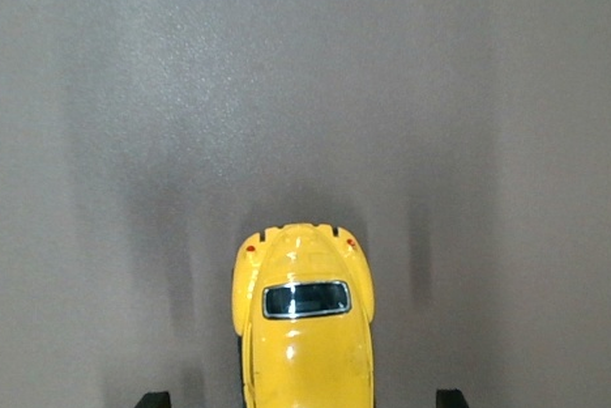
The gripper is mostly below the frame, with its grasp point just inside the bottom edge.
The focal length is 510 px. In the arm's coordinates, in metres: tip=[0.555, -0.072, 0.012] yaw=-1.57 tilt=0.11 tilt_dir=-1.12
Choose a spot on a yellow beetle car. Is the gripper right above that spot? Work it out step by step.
Yellow beetle car: at (302, 297)
Going straight down, the gripper lands at: (305, 402)
Offset right in the picture ≈ 0.000 m
Offset up in the picture ≈ 0.035 m
Picture right, in the arm's axes = (cos(yaw), sin(yaw)) = (cos(-1.57), sin(-1.57)) = (0.001, -1.000)
Picture up, in the arm's axes = (-sin(yaw), cos(yaw)) = (1.000, 0.001)
Move = offset right * picture right + offset up * picture up = 0.000 * (0.001, -1.000) + 0.035 * (1.000, 0.001) = (0.035, 0.000) m
Goal = tip + move = (0.555, -0.072) + (0.035, 0.000) = (0.590, -0.072) m
Length of the move = sqrt(0.035^2 + 0.000^2) = 0.035 m
Lined up (within 0.02 m)? 0.035 >= 0.02, so no
